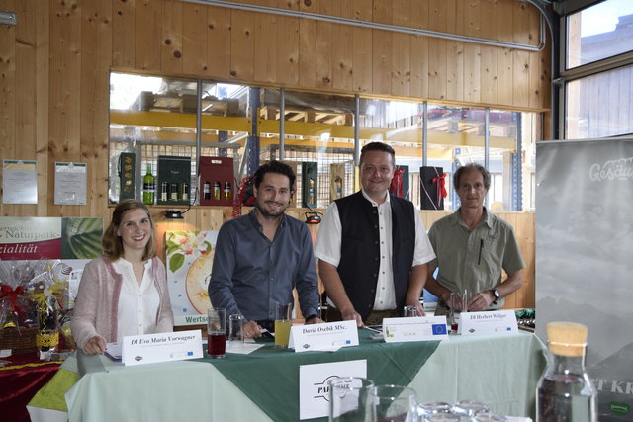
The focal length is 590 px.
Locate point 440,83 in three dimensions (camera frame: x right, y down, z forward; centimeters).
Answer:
(135, -139, 642)

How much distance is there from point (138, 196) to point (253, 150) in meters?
1.18

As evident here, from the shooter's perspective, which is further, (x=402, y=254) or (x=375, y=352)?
(x=402, y=254)

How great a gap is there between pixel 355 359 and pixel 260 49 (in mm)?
4182

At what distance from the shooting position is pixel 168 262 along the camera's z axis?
527 centimetres

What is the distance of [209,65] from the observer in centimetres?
550

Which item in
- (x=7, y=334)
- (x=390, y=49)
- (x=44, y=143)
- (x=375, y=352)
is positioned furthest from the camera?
(x=390, y=49)

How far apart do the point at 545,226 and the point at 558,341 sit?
115 inches

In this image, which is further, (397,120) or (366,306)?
(397,120)

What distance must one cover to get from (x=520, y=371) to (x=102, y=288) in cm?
178

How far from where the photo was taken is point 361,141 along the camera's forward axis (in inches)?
243

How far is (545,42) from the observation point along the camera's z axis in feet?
22.9

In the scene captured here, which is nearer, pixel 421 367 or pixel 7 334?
pixel 421 367

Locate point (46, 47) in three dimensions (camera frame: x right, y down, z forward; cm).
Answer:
(-227, -138, 497)

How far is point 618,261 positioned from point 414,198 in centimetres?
303

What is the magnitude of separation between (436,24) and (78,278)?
446cm

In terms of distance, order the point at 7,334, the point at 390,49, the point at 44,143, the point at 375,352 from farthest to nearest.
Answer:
1. the point at 390,49
2. the point at 44,143
3. the point at 7,334
4. the point at 375,352

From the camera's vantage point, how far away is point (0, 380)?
8.49ft

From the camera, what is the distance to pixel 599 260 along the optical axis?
11.2 ft

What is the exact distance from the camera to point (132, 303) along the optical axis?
2541mm

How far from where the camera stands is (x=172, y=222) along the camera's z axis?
17.6 ft

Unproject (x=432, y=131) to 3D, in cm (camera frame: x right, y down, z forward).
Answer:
(128, -87, 651)

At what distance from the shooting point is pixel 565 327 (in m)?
0.89
